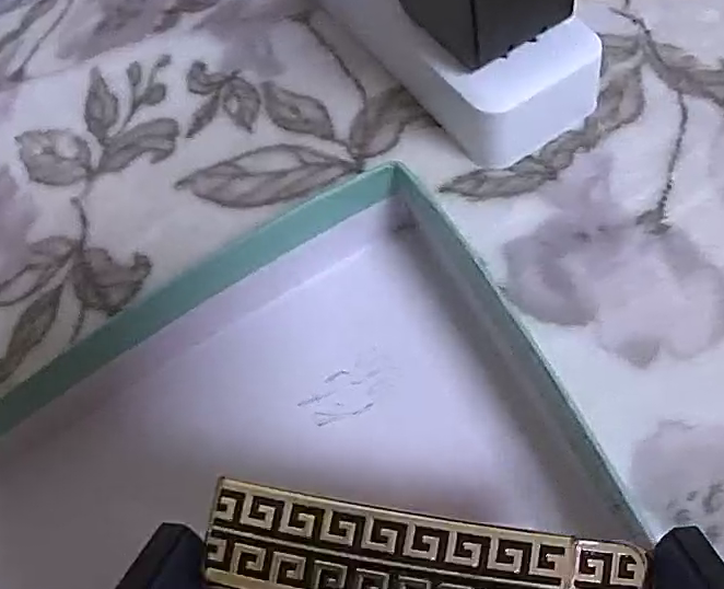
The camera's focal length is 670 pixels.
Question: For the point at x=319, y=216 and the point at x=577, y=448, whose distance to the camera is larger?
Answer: The point at x=319, y=216

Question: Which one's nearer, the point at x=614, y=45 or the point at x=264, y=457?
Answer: The point at x=264, y=457

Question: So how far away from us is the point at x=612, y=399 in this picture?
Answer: 6.6 in

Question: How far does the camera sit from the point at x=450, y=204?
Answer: 8.0 in

